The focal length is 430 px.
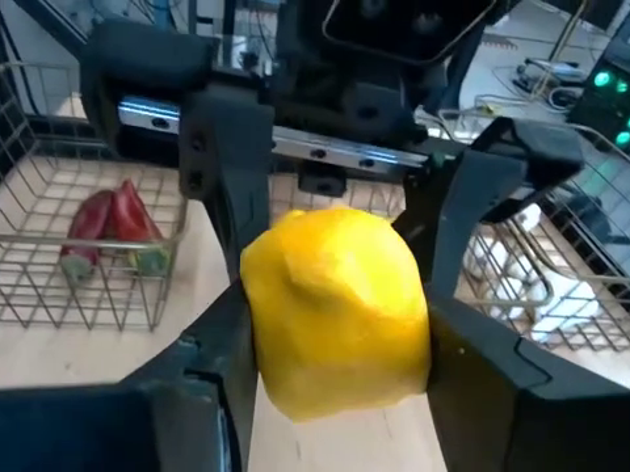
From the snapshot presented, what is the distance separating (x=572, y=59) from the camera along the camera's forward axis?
388.3 centimetres

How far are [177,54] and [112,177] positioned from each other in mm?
420

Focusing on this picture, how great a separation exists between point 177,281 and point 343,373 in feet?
1.131

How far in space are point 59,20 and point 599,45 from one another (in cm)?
450.8

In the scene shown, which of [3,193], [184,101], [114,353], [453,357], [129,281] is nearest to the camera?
[453,357]

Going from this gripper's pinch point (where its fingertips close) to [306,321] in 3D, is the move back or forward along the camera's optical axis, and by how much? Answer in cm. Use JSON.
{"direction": "back", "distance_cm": 2.3}

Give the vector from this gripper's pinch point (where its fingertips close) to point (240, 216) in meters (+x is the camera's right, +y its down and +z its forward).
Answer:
(-0.029, -0.024, 0.027)

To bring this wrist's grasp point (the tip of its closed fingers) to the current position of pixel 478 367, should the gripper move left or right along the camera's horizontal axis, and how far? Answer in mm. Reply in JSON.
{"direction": "right", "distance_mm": 22}

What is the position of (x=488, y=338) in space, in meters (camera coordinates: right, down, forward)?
(0.030, 0.018, 0.075)

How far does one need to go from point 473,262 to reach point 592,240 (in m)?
0.190

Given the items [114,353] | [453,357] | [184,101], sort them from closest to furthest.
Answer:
[453,357], [184,101], [114,353]

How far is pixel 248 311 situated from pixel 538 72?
4260 mm

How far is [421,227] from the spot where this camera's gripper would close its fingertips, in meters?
0.073

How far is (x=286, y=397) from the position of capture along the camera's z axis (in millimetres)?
93

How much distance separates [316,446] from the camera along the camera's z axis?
1.018 ft

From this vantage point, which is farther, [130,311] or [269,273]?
[130,311]

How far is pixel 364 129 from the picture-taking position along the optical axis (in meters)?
0.166

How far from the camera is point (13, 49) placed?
47.0 centimetres

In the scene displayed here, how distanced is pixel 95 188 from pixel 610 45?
3.974 meters

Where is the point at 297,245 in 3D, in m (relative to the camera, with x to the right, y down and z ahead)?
(-0.004, 0.002, 0.089)

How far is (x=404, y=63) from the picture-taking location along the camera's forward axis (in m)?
0.153

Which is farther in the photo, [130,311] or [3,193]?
[3,193]

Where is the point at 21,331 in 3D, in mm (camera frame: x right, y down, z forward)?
(-239, 78, 333)

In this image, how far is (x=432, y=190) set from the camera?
6.73 inches

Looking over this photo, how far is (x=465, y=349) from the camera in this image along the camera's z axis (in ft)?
0.248

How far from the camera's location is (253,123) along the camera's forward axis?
138mm
